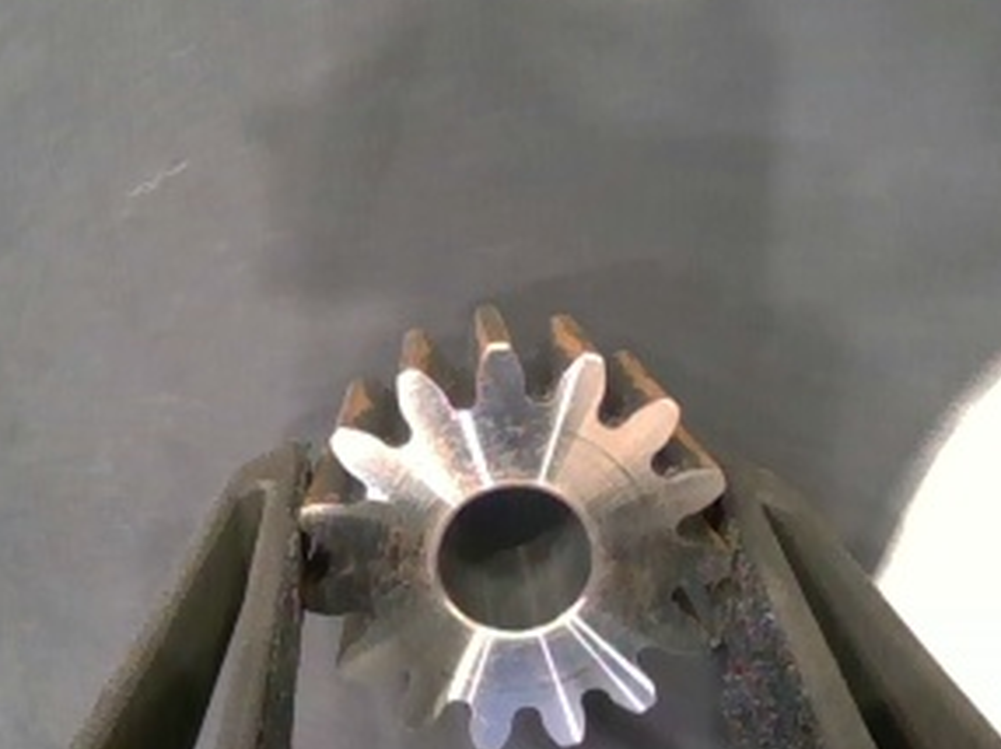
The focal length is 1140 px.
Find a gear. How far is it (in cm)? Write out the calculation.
Position in the image: (537, 474)
Edges: (479, 746), (528, 382)
Size in the image = sqrt((528 - 479)**2 + (746 - 382)**2) = 367 px
Real size ~ 4.0 cm
Distance from the camera = focal length * real size / size in the image = 1140 * 4.0 / 367 = 12.4 cm
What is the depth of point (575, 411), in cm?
11.7
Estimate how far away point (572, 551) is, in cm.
12.6
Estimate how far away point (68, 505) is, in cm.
15.2
